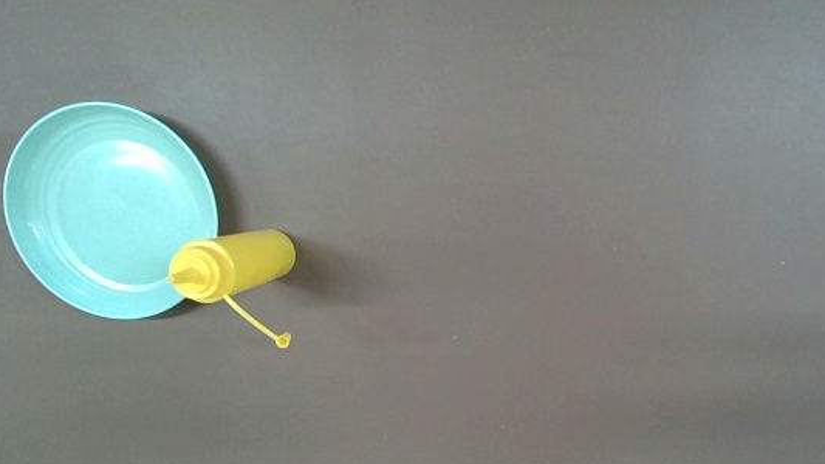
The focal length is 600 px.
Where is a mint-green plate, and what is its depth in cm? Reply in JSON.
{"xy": [107, 192], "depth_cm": 56.6}
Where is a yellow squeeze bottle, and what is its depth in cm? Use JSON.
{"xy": [214, 269], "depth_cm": 43.2}
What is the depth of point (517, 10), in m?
0.530
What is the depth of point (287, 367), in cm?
60.2
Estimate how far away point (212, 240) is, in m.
0.445
